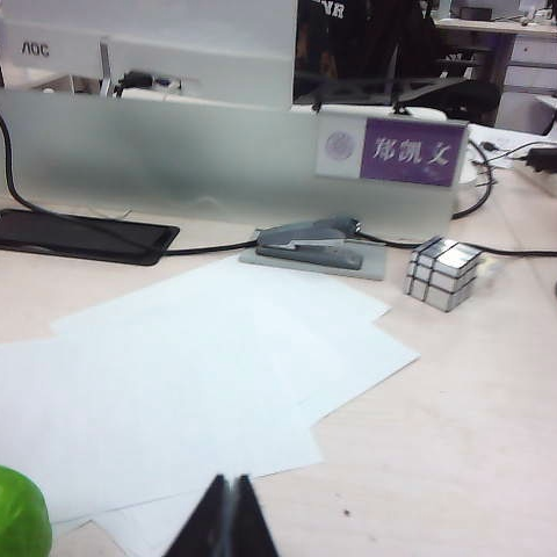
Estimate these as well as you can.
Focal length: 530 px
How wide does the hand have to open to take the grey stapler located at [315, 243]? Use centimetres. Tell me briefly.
The width of the grey stapler located at [315, 243] is 5.1 cm.

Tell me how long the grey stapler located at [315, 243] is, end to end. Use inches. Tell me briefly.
At its longest, the grey stapler located at [315, 243] measures roughly 4.3 in.

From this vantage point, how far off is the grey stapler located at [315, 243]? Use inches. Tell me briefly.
The estimated depth of the grey stapler located at [315, 243] from the camera is 25.9 in.

